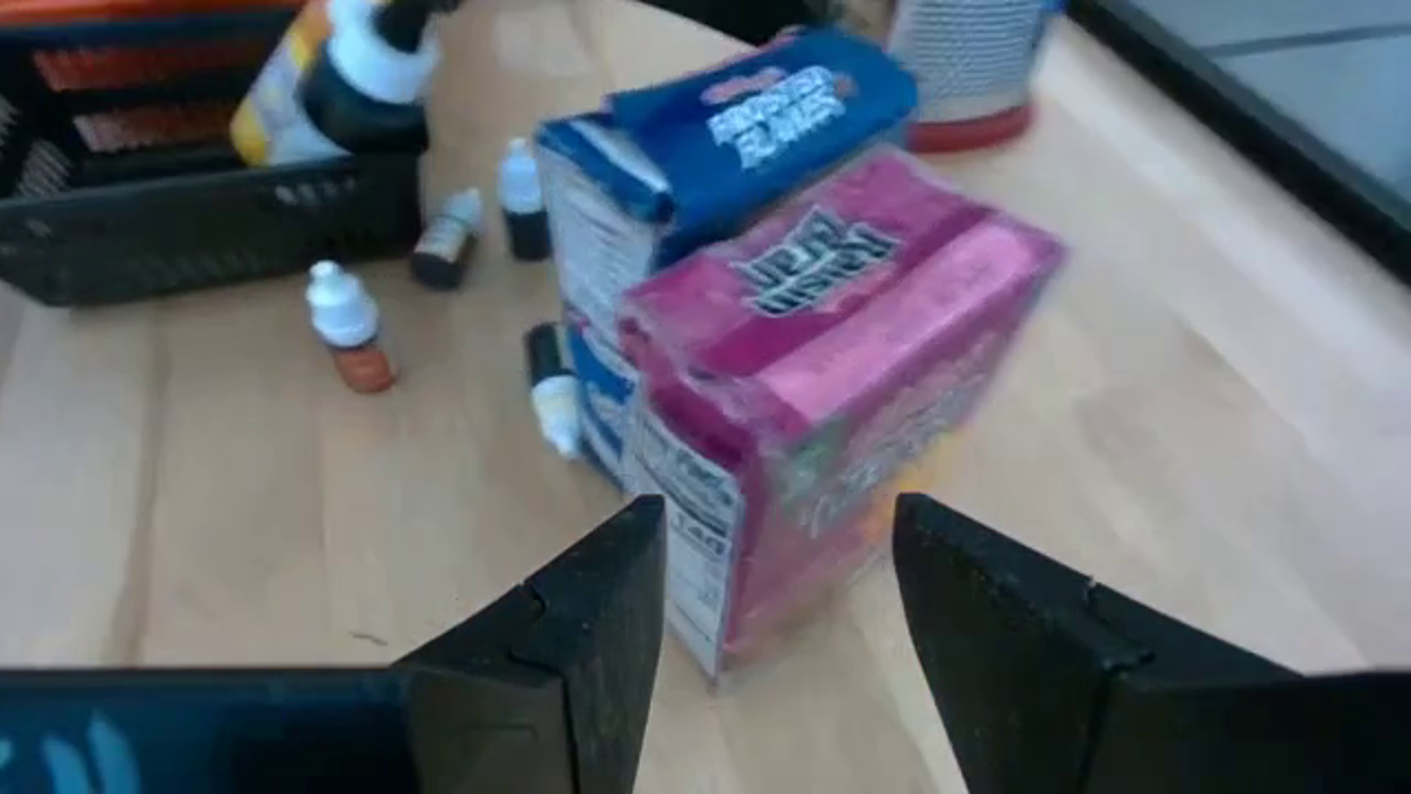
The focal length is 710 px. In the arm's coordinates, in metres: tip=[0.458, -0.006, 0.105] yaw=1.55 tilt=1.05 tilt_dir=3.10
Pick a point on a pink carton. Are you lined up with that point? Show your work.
Pink carton: at (838, 351)
Going straight down, the gripper lands at: (773, 536)
Error right in the picture ~ 0.009 m
Error up in the picture ~ 0.021 m
Picture right, in the arm's axes = (cos(yaw), sin(yaw)) = (cos(1.55), sin(1.55)) = (0.021, 1.000)
Picture up, in the arm's axes = (-sin(yaw), cos(yaw)) = (-1.000, 0.021)
Move = error right * picture right + error up * picture up = 0.009 * (0.021, 1.000) + 0.021 * (-1.000, 0.021) = (-0.021, 0.009) m
Goal = tip + move = (0.458, -0.006) + (-0.021, 0.009) = (0.437, 0.003) m
Distance to move = sqrt((-0.021)**2 + 0.009**2) = 0.023 m
Lined up (within 0.02 m)? 0.023 >= 0.02, so no
